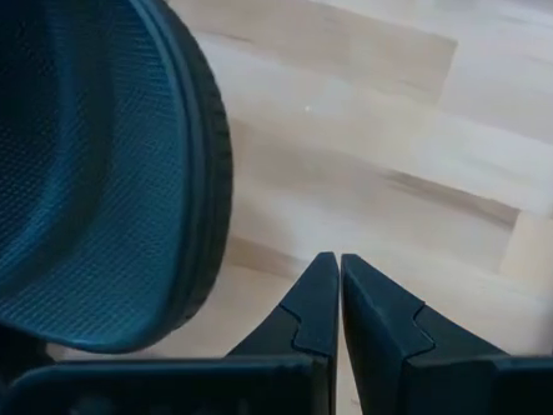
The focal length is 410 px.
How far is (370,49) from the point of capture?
0.259 meters

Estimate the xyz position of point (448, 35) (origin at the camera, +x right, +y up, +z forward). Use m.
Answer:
(0.109, 0.109, 0.248)

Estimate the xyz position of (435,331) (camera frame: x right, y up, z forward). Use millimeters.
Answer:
(26, -20, 65)

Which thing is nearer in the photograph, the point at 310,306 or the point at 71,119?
the point at 310,306

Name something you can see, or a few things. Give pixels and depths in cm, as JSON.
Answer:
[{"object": "black slide", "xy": [49, 165], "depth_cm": 11.2}]

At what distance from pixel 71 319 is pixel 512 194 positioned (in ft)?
0.808

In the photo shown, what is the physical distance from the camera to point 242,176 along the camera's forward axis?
28.3 cm

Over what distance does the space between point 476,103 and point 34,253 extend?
9.66 inches

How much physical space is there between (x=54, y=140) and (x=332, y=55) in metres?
0.198

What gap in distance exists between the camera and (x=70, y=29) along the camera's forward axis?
107mm

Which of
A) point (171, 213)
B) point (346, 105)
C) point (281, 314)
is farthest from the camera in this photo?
point (346, 105)

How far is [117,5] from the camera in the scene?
0.102 m

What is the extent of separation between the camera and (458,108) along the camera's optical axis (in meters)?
0.249

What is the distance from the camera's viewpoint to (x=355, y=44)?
0.261 m

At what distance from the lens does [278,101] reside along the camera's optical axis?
0.274 metres

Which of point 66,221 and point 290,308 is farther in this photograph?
point 66,221

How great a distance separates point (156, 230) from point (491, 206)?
0.222m

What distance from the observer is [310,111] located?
27.0 cm
